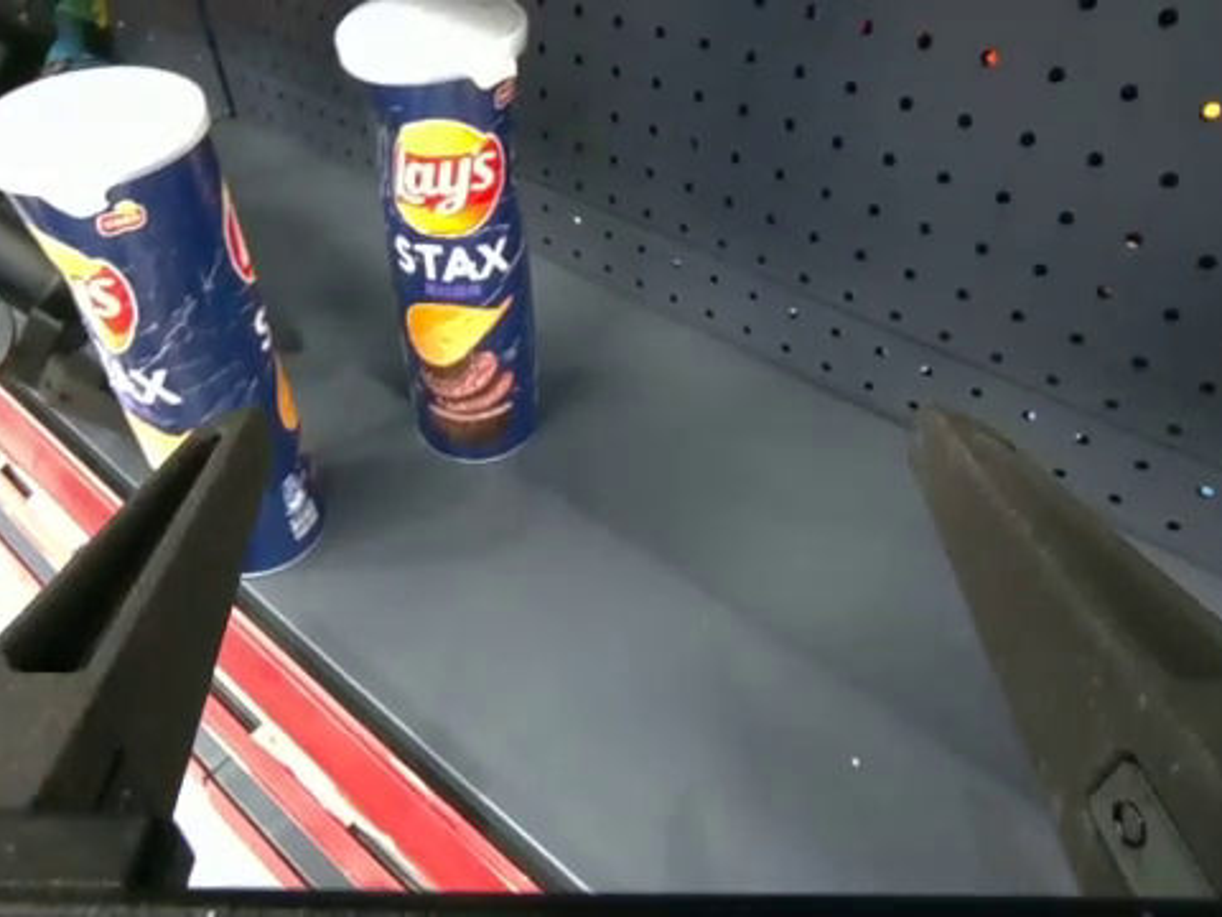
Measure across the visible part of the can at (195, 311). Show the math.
Physical size ≈ 20.7 cm
Opposite edges: (57, 76), (320, 522)
Size in the image = √((320 - 57)² + (522 - 76)²) = 518 px
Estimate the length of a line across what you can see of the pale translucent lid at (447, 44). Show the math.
Physical size ≈ 6.5 cm
Opposite edges: (337, 44), (525, 44)
Size in the image = 525 - 337 = 188 px
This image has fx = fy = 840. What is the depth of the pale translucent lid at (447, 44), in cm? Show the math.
Distance = focal length · physical size / size in the image = 840 · 6.5 / 188 = 29.0 cm
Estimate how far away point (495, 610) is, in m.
0.37
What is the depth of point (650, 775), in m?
0.32
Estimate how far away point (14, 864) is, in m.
0.06
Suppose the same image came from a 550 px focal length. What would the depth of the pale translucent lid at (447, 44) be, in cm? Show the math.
Distance = focal length · physical size / size in the image = 550 · 6.5 / 188 = 19.0 cm
